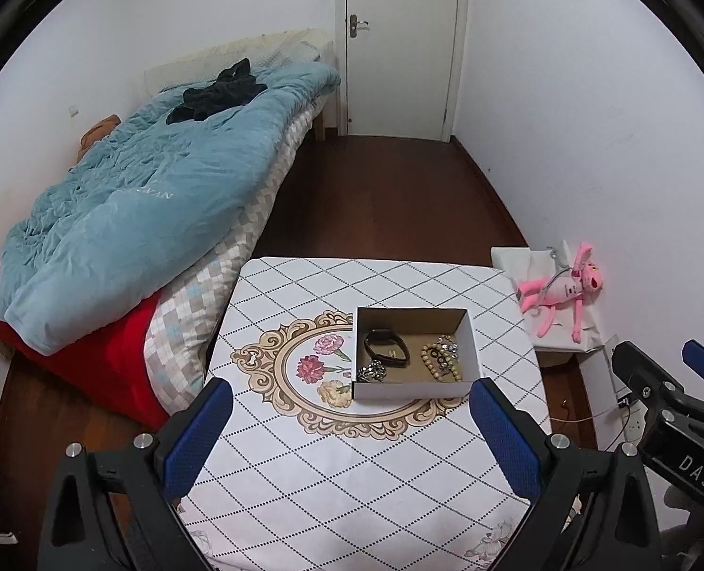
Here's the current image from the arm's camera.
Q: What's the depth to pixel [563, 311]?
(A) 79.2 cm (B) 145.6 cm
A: A
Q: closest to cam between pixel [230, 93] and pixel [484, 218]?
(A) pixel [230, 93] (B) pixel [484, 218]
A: A
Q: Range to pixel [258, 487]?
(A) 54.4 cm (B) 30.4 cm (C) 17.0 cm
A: B
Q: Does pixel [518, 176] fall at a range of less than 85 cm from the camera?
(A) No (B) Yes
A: A
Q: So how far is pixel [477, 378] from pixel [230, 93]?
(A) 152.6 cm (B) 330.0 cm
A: A
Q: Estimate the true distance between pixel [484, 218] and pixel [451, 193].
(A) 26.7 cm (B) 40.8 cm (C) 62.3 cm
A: A
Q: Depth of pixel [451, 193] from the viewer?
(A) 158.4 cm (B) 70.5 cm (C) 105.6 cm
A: A
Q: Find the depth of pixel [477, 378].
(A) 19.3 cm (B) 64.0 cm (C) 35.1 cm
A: C
